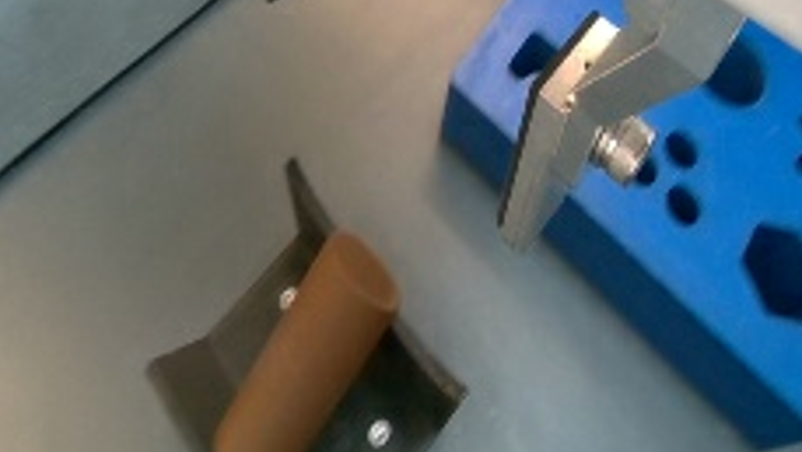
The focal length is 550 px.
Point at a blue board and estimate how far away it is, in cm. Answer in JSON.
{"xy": [716, 254], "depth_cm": 28.6}
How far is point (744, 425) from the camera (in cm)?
29.7
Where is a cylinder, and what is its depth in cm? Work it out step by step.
Position in the image: (348, 299)
Endpoints: (266, 348), (341, 393)
Span in the image = √((341 - 266)² + (393 - 348)²) = 87 px
Real span ≈ 3.8 cm
Distance = focal length × real span / span in the image = 550 × 3.8 / 87 = 24.0 cm
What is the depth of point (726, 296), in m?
0.279
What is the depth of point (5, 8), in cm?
33.8
